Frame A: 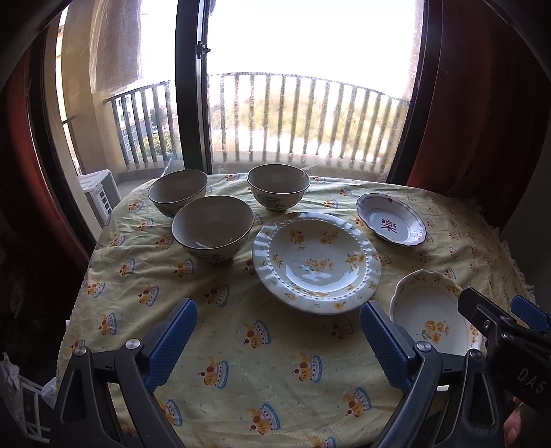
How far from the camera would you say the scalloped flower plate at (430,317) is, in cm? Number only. 27.6
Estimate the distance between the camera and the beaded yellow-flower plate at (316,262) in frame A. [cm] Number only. 34.6
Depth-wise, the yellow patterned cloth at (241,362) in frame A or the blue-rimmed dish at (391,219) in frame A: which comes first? yellow patterned cloth
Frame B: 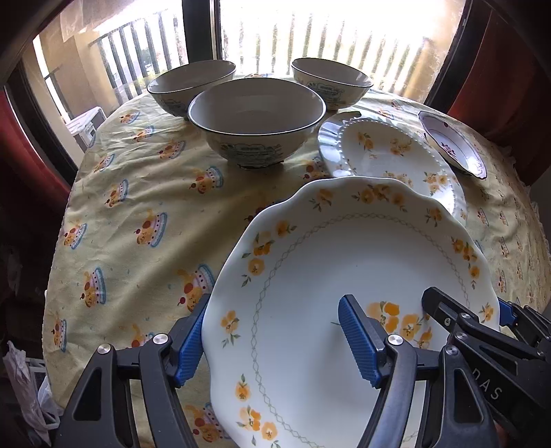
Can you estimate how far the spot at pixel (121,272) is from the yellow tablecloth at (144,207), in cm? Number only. 7.1
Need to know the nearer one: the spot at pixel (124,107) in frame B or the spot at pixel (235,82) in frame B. spot at pixel (235,82) in frame B
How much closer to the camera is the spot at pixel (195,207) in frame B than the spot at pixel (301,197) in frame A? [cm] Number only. 20.9
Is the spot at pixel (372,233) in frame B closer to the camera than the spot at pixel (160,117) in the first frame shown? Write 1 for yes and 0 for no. 1
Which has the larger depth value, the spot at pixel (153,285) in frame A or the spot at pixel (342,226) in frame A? spot at pixel (342,226) in frame A
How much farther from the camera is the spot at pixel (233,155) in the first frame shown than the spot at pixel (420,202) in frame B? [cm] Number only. 58.2
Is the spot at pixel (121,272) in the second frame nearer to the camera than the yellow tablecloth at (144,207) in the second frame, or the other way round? spot at pixel (121,272) in the second frame
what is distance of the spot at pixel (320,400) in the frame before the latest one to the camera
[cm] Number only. 19.8
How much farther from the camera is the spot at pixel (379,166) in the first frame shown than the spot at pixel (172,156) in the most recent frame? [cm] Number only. 52.5
